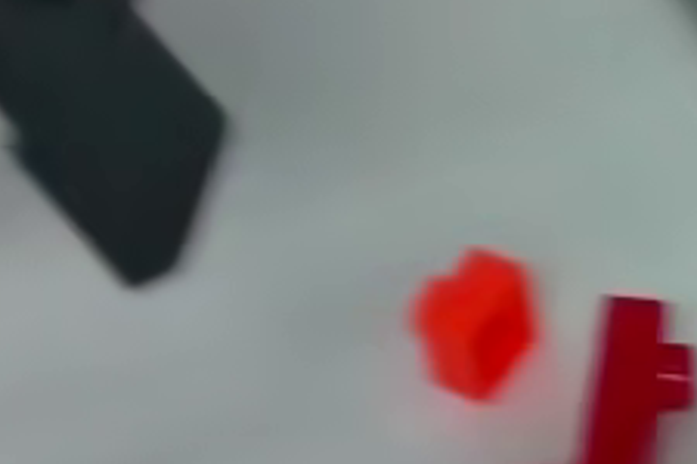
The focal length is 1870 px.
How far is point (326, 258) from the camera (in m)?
0.289
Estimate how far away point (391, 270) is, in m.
0.286
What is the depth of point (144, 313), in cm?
28.5
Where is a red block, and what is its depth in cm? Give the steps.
Position in the image: (478, 310)
Endpoints: (435, 372), (519, 265)
Span in pixels = sqrt((519 - 435)**2 + (372 - 265)**2) = 136 px
Actual span ~ 1.9 cm
Depth = focal length * actual span / span in pixels = 1870 * 1.9 / 136 = 26.1 cm
